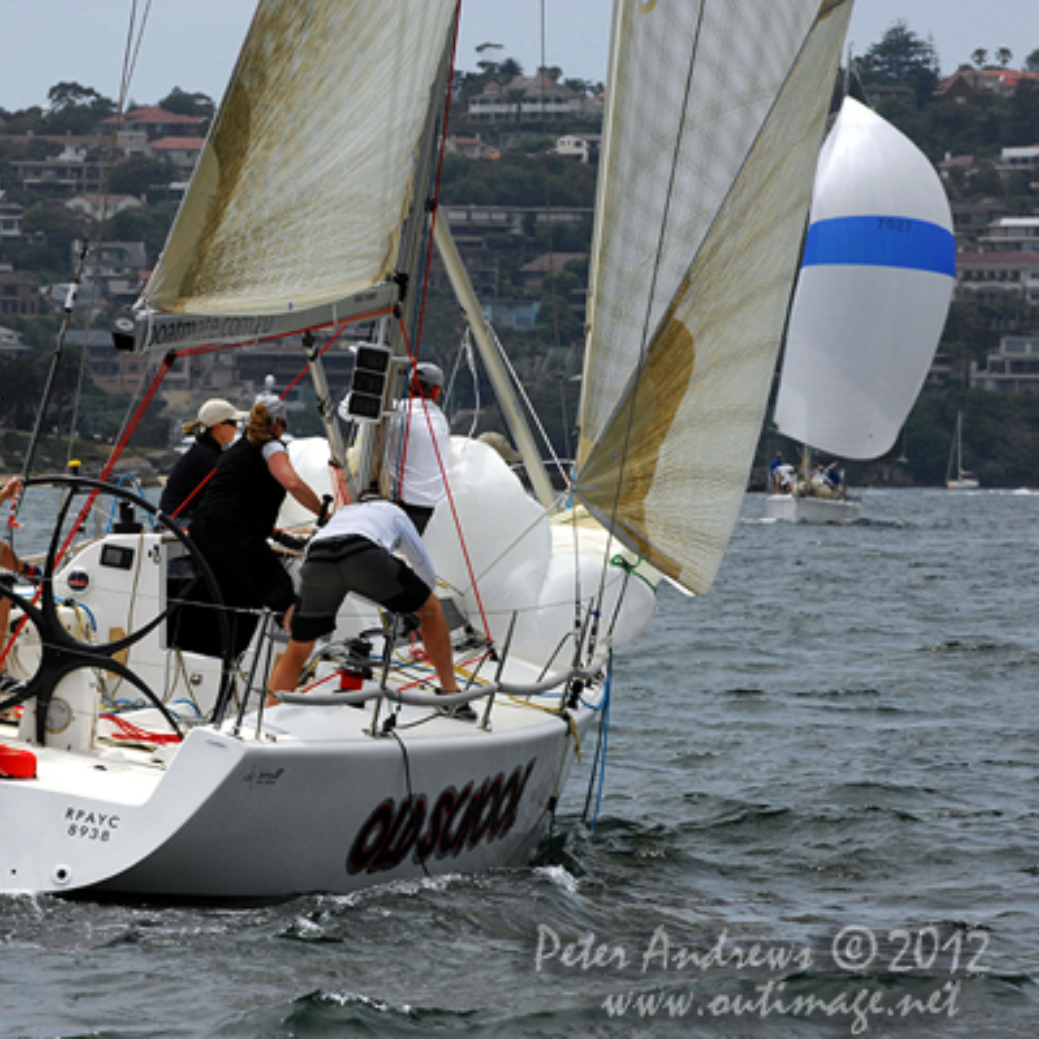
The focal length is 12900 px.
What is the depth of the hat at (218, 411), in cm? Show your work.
Opposite edges: (196, 420), (246, 415)
Physical span ≈ 26.1 cm
Apparent span = sqrt((246 - 196)^2 + (420 - 415)^2) = 50 px
Distance = focal length * physical span / apparent span = 12900 * 26.1 / 50 = 6733.8 cm
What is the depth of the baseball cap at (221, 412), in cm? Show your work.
Opposite edges: (196, 420), (246, 415)
Physical span ≈ 26.1 cm
Apparent span = sqrt((246 - 196)^2 + (420 - 415)^2) = 50 px
Distance = focal length * physical span / apparent span = 12900 * 26.1 / 50 = 6733.8 cm
